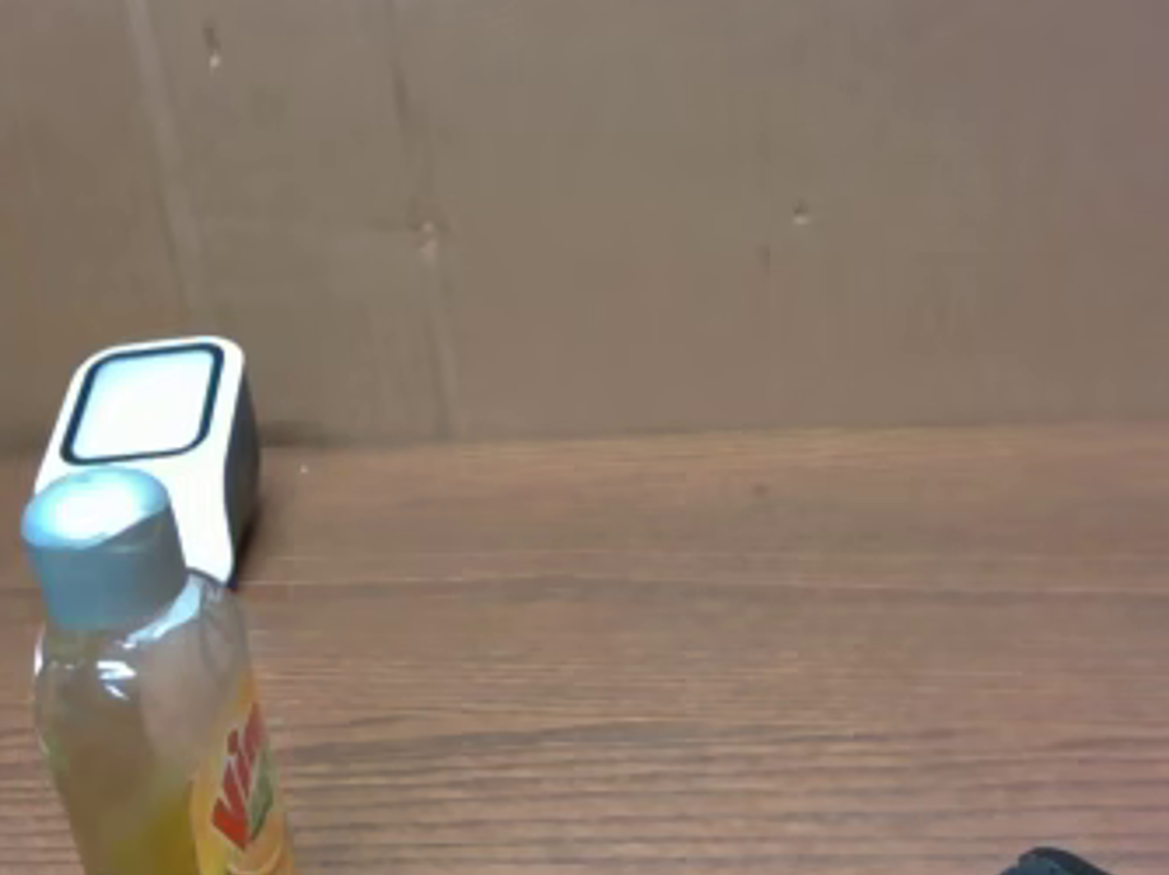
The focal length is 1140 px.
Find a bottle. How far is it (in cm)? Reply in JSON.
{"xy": [148, 705], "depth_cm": 24.2}
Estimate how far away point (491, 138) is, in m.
0.581
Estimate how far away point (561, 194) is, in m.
0.585
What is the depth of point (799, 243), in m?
0.569
